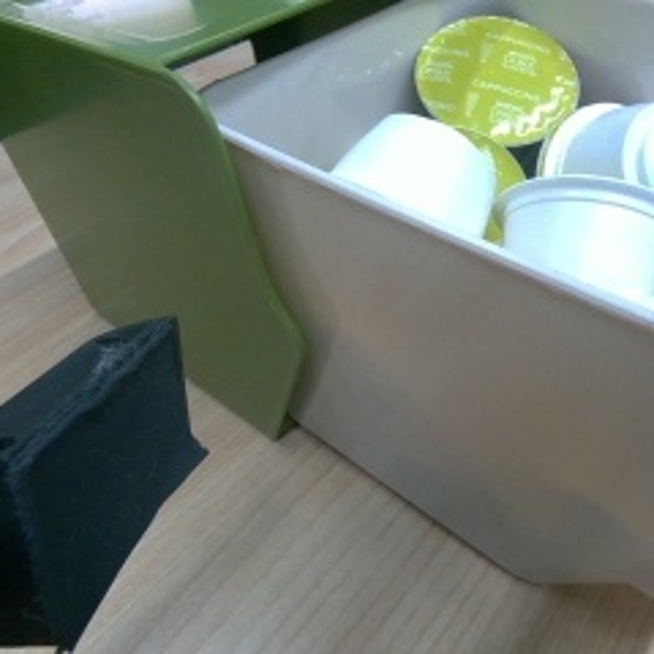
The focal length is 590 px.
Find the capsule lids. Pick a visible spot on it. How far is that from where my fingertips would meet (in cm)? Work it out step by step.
Where the fingertips would meet: pixel (451, 366), depth ≈ 11.4 cm
Capsule lids: pixel (497, 77), depth ≈ 18.8 cm
Ahead = object depth - fingertip depth = 18.8 - 11.4 = 7.4 cm
Right of the fingertips ≈ 2.1 cm
Down from the fingertips ≈ -8.7 cm
Straight-line distance = sqrt(ahead^2 + right^2 + down^2) = sqrt(7.4^2 + 2.1^2 + (-8.7)^2) = 11.6 cm
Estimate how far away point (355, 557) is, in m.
0.177
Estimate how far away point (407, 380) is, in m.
0.127
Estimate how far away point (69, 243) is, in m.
0.224
